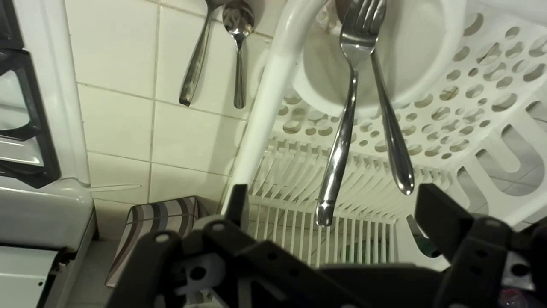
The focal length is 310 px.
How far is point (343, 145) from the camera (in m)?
0.253
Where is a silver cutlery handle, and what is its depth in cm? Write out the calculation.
Position in the image: (398, 153)
Edges: (373, 50), (408, 194)
Size in pixels = √((408 − 373)² + (194 − 50)²) = 148 px
True size ≈ 11.5 cm
Depth = focal length × true size / size in pixels = 310 × 11.5 / 148 = 24.1 cm
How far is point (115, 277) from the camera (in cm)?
43.3
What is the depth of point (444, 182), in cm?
45.1
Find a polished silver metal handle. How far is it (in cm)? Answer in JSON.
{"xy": [240, 91], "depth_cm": 35.9}
